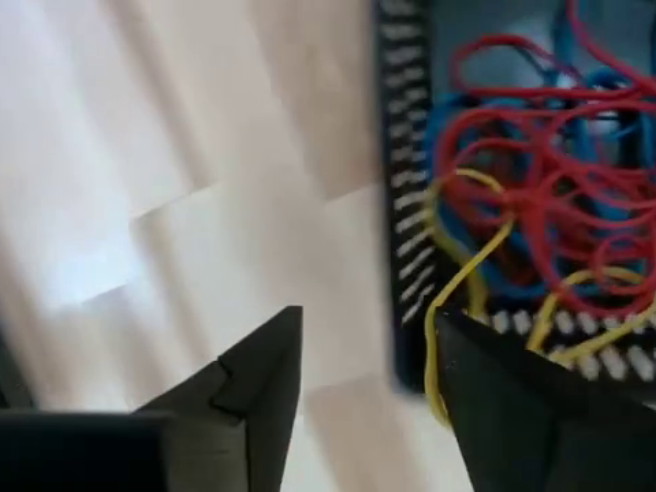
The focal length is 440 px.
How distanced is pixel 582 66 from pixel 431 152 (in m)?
0.06

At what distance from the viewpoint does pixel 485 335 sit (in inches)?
3.41

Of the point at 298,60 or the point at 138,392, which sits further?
the point at 138,392

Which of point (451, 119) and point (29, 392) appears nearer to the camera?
point (451, 119)

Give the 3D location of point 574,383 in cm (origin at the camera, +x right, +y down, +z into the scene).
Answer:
(3.7, 2.1, 6.6)

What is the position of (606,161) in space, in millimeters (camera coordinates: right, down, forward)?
(91, -28, 145)

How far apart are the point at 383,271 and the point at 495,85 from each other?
0.258 feet

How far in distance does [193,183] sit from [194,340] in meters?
0.07

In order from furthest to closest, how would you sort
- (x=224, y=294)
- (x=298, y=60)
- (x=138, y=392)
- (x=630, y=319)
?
1. (x=138, y=392)
2. (x=224, y=294)
3. (x=298, y=60)
4. (x=630, y=319)

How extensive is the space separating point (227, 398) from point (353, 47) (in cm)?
14.2

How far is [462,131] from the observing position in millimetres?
150

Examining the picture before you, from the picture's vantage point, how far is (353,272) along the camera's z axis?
179 millimetres

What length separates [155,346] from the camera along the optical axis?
208 mm

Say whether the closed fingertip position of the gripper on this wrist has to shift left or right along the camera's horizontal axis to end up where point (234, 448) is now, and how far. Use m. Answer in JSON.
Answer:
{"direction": "left", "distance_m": 0.022}

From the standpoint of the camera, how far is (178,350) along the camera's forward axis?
20.5cm

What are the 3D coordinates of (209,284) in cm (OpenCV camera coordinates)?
(-5.2, 1.7, 19.5)

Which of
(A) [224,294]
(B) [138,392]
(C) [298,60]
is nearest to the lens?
(C) [298,60]

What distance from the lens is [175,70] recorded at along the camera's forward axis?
0.18 metres

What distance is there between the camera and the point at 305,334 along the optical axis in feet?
0.62

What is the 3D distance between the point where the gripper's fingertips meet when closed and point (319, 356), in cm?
8.5

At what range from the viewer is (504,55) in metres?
0.15

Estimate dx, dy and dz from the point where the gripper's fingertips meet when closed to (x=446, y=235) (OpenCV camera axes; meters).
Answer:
(0.030, -0.023, 0.042)

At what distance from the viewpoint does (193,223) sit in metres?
0.19

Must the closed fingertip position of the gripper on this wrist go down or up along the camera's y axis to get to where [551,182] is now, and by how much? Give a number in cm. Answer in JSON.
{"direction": "up", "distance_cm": 3.9}

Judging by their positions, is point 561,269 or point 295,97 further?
point 295,97

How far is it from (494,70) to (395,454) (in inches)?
6.18

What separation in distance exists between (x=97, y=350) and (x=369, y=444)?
5.45 inches
